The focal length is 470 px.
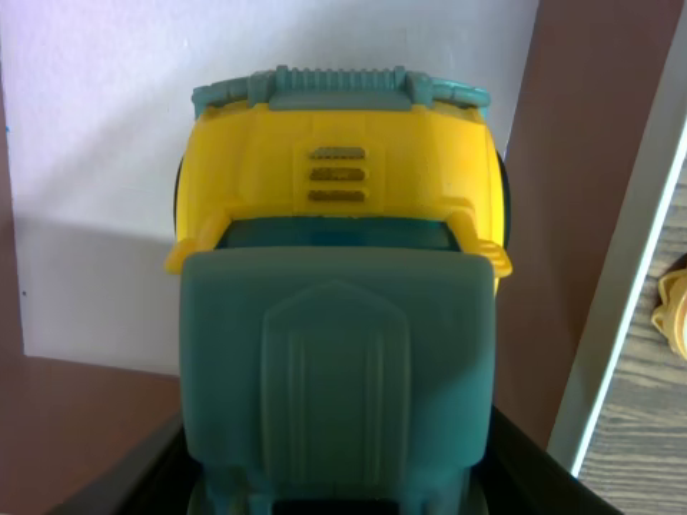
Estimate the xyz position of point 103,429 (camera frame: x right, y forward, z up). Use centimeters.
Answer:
(-8.8, 16.7, -6.3)

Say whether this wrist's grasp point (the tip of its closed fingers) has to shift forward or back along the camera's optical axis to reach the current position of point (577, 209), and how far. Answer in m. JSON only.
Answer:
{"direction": "forward", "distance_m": 0.019}

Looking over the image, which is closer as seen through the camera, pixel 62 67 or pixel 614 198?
pixel 614 198

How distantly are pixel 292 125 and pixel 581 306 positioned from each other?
7.8 cm

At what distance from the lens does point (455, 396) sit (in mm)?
61

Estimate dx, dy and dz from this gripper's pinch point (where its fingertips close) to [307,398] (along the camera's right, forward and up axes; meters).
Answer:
(-0.002, -0.035, 0.016)

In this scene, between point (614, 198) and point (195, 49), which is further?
point (195, 49)

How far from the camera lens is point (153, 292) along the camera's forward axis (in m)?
0.19

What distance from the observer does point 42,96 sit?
168 mm

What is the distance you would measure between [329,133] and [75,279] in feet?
0.54

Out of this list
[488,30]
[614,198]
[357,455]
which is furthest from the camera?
[488,30]

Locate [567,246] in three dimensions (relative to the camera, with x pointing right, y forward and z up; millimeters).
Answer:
(56, 116, 3)

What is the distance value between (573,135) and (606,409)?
142 mm

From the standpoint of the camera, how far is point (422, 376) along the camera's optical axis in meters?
0.06

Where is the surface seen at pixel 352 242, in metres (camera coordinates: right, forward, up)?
(0.001, 0.068, 0.002)

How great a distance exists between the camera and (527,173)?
15.0cm

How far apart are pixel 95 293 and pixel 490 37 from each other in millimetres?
183

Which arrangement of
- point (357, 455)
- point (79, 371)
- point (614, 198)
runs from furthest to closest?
point (79, 371), point (614, 198), point (357, 455)

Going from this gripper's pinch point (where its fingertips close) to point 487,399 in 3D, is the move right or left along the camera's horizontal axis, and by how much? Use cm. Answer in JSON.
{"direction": "right", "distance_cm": 2.2}

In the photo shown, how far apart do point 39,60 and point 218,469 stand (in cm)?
17.1

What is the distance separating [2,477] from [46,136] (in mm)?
118

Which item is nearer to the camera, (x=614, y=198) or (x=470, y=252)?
(x=470, y=252)

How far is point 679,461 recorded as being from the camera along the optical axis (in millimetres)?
214

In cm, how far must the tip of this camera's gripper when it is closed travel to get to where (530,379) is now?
6.1

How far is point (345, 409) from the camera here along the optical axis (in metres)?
0.06

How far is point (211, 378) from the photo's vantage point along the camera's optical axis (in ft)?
0.20

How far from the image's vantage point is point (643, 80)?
0.09m
